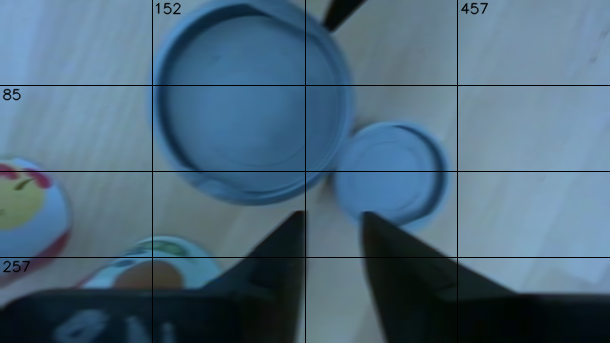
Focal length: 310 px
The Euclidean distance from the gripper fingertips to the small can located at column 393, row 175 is 0.081 metres.
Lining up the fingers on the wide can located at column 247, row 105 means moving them 0.030 metres to the left and 0.040 metres up.
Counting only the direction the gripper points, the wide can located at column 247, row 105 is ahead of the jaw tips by 0.010 metres.
